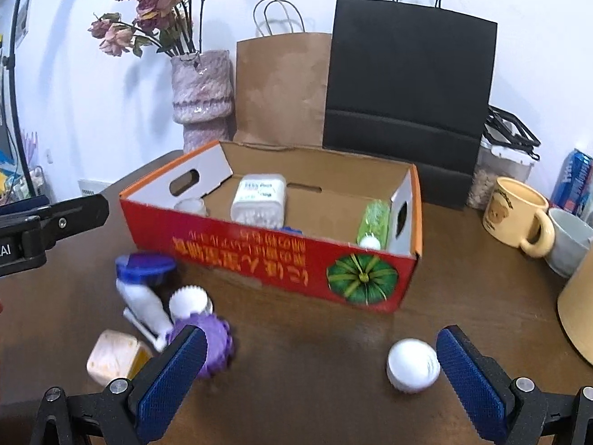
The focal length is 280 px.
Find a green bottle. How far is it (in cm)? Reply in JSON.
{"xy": [372, 233], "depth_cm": 29.4}
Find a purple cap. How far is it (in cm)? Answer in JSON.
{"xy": [215, 328], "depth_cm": 19.1}
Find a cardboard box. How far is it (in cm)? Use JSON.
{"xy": [330, 186], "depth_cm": 42.2}
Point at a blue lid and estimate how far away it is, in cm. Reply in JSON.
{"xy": [137, 267], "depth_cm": 21.4}
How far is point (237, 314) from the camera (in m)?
0.229
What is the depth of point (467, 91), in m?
0.318
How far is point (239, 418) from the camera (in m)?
0.155
